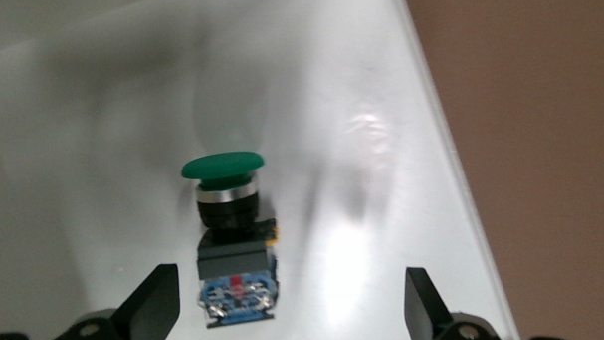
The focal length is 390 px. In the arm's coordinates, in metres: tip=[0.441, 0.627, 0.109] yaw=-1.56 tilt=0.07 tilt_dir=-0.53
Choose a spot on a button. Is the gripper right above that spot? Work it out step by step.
Button: at (229, 229)
Going straight down, the gripper lands at: (297, 238)
Gap right in the image: about -0.032 m
Gap up in the image: about 0.014 m
Image right, in the arm's axes = (cos(yaw), sin(yaw)) = (cos(-1.56), sin(-1.56)) = (0.011, -1.000)
Image up, in the arm's axes = (-sin(yaw), cos(yaw)) = (1.000, 0.011)
Move = gap right * image right + gap up * image up = -0.032 * (0.011, -1.000) + 0.014 * (1.000, 0.011) = (0.014, 0.032) m
New position = tip + move = (0.441, 0.627) + (0.014, 0.032) = (0.455, 0.659) m
Distance to move = sqrt(0.014^2 + 0.032^2) = 0.035 m
Lined up (within 0.02 m)? 0.035 >= 0.02, so no
